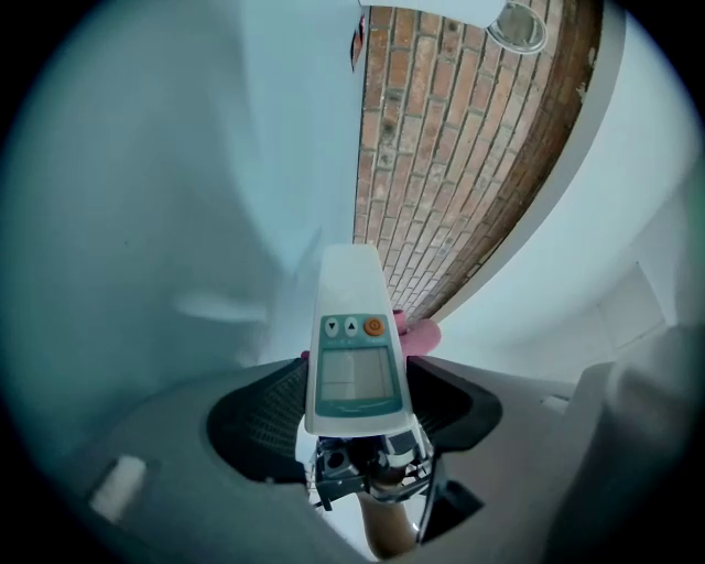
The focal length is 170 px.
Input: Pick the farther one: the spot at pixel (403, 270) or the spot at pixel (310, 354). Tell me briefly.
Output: The spot at pixel (403, 270) is farther.
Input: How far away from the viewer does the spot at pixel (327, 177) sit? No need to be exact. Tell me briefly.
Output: Its depth is about 209 mm.
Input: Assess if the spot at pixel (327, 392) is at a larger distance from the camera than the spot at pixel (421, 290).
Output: No
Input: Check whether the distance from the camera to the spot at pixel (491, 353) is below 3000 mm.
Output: Yes
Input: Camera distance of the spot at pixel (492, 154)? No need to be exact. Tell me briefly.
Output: Somewhere near 366 mm.
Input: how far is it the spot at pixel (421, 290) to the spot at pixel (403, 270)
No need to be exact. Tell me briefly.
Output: That's roughly 238 mm.
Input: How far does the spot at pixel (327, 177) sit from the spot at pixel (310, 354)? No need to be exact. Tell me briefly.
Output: Looks like 219 mm.
